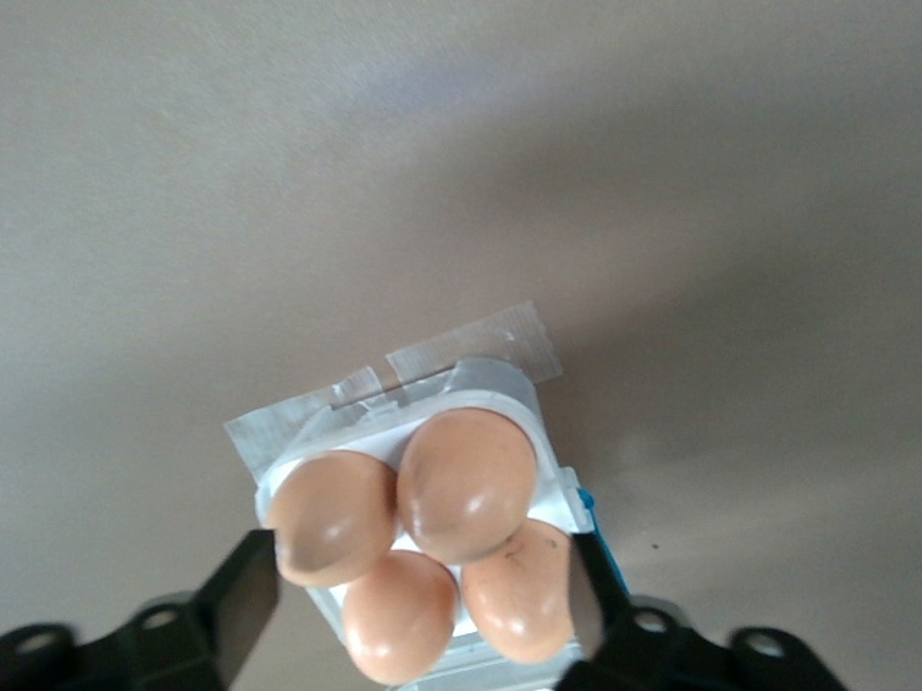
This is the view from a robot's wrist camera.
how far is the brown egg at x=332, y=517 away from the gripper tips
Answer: 1.2 inches
